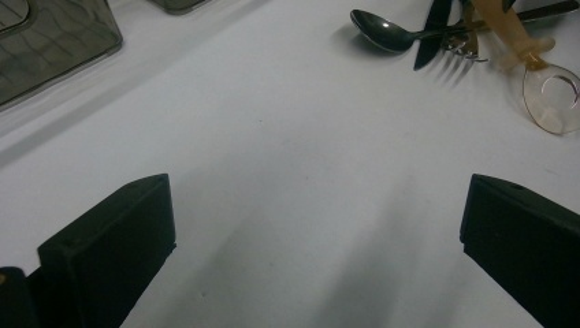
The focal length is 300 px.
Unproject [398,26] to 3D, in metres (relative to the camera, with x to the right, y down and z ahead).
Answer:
(0.073, -0.092, 0.197)

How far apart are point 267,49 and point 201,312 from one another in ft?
0.489

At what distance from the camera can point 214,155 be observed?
0.465ft

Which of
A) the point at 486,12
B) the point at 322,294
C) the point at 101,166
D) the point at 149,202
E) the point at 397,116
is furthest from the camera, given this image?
the point at 486,12

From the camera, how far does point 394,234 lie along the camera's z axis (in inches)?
5.07

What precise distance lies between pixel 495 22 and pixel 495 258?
184mm

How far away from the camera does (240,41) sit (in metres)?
0.187

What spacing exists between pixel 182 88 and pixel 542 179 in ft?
0.640

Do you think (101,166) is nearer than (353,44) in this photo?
Yes

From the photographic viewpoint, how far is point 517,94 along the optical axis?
0.184 metres

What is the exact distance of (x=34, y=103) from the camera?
5.85 inches

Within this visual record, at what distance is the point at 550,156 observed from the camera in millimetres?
160

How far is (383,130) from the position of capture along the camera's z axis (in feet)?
0.522

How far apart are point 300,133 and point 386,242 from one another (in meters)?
0.067

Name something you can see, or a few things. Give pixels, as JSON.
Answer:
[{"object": "clear bowl", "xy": [554, 96]}]

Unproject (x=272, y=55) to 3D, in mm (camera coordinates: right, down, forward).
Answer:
(-11, -67, 183)

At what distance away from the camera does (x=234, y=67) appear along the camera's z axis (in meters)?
0.175
